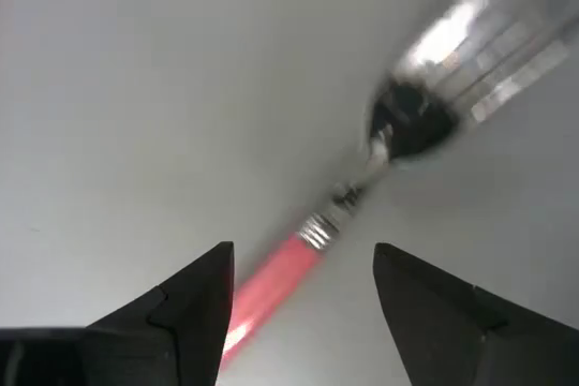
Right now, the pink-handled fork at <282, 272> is 2 cm from the gripper tips.
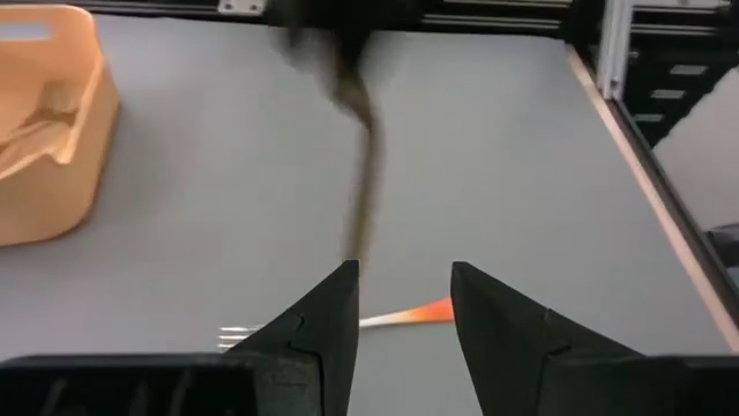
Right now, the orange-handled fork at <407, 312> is 16 cm from the gripper tips.
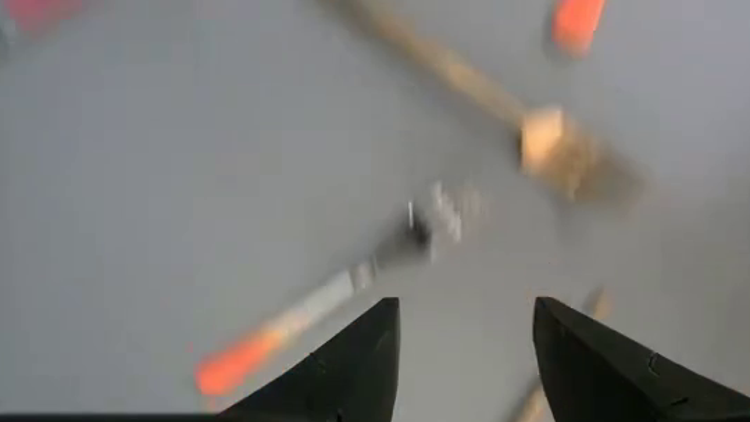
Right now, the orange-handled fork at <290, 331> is 15 cm from the gripper tips.
